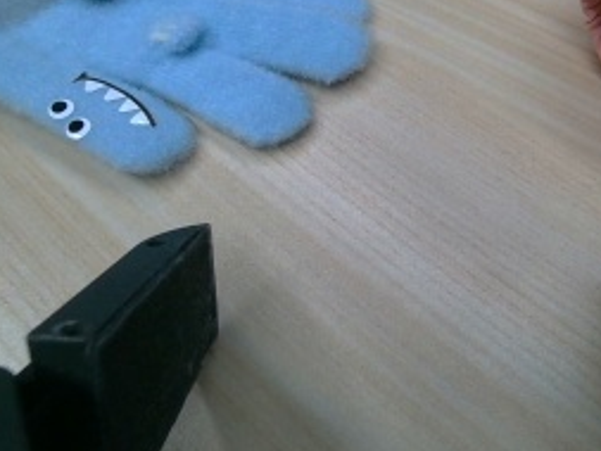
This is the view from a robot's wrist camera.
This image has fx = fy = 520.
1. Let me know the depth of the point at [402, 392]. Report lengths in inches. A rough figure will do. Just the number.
4
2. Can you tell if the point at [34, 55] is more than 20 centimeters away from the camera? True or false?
false
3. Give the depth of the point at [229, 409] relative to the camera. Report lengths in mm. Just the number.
99
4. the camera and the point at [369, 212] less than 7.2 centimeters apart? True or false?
false
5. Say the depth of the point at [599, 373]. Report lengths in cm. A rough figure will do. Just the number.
9
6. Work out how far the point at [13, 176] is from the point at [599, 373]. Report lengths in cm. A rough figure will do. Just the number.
13
